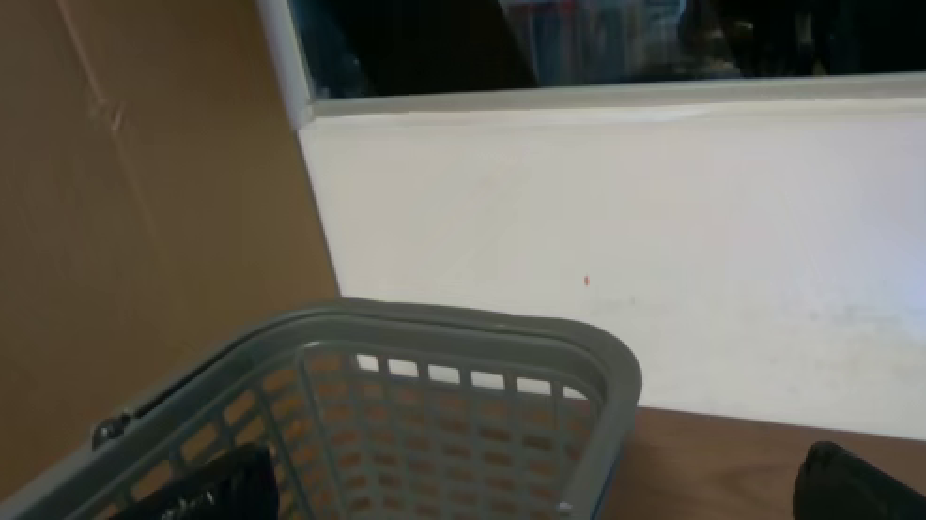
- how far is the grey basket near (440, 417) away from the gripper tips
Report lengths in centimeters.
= 36.2
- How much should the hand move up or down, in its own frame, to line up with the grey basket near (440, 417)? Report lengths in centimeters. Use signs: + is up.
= -22.6
